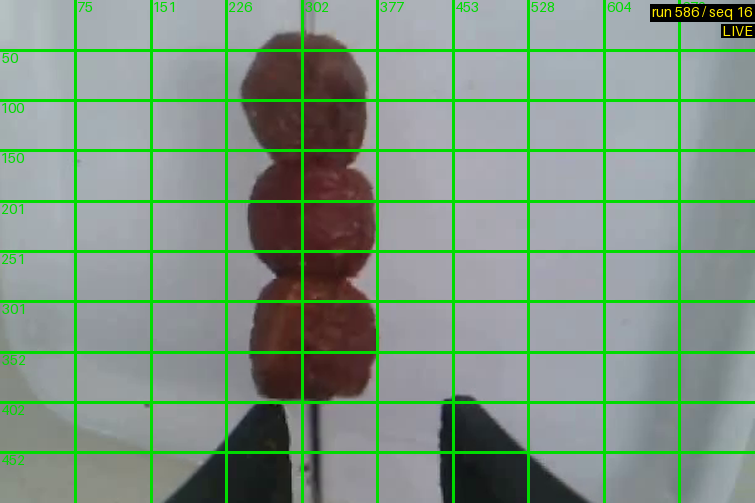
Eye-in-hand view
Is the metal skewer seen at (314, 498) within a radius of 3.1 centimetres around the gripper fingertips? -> Nope
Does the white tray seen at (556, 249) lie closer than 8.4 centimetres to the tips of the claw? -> Yep
